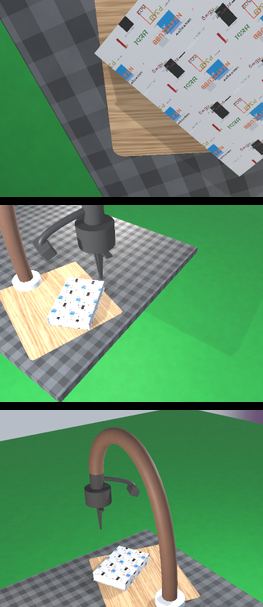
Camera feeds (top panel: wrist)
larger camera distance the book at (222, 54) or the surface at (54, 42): the surface at (54, 42)
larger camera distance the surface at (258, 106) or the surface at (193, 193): the surface at (193, 193)
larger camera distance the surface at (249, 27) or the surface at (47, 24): the surface at (47, 24)
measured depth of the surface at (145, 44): 21.9 centimetres
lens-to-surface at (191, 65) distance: 22.3 centimetres
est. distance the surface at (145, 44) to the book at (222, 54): 6.2 centimetres
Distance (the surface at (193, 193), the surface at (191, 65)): 15.9 centimetres
